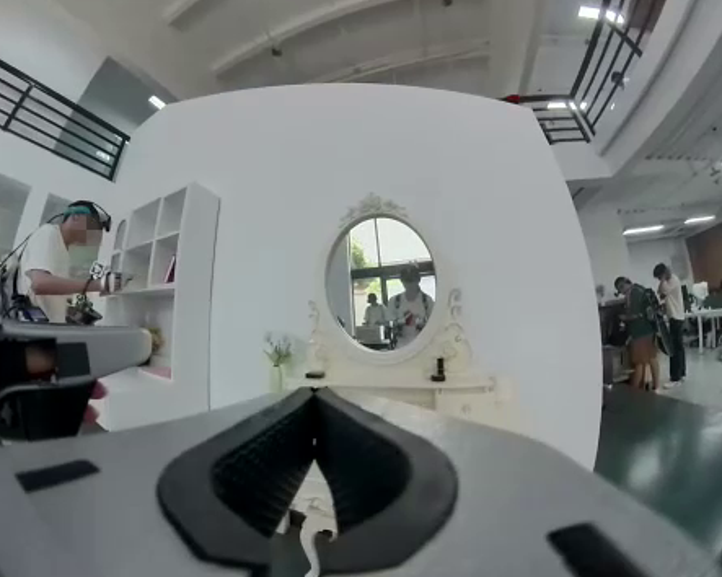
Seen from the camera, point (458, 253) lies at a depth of 961 mm.
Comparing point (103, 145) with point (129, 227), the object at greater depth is point (103, 145).
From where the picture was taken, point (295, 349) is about 1038 mm away.
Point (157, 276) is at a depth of 1130 mm.
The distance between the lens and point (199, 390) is 1100 mm.
